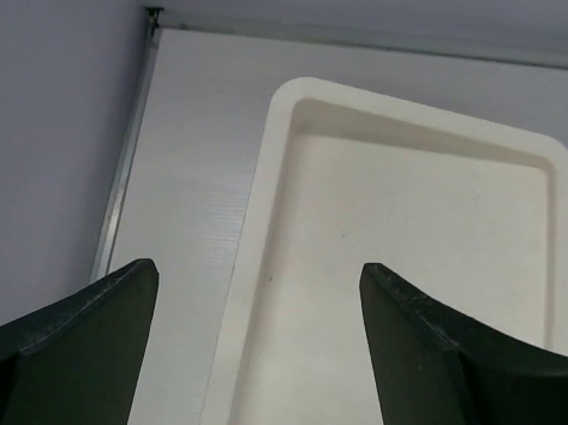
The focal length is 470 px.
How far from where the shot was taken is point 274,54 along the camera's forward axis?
0.60 m

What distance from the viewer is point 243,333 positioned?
246 millimetres

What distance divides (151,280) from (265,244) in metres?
0.12

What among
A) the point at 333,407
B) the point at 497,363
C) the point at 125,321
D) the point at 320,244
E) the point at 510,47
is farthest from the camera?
the point at 510,47

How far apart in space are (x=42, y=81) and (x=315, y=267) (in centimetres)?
31.1

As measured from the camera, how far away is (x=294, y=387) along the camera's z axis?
268mm

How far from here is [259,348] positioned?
272 millimetres

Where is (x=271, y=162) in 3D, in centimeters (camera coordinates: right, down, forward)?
(-0.7, -2.8, 27.0)

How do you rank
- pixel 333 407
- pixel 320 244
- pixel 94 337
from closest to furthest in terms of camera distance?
pixel 94 337
pixel 333 407
pixel 320 244

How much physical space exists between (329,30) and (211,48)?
0.15 metres

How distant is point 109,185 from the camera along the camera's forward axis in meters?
0.56

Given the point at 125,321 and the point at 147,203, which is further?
the point at 147,203

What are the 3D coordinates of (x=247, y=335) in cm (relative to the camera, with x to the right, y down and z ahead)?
(-1.9, 6.6, 25.1)

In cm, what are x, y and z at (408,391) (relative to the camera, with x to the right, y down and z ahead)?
(2.7, 3.8, 10.0)

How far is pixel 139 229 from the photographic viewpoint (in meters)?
0.54

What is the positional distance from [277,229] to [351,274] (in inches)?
2.05

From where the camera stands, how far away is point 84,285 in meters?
0.53

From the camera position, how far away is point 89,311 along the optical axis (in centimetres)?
9.7

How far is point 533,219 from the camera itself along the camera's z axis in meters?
0.29

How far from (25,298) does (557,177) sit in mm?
445

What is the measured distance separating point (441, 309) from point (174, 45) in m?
0.59

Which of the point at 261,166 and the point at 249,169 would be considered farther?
the point at 249,169

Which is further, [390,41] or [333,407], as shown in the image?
[390,41]
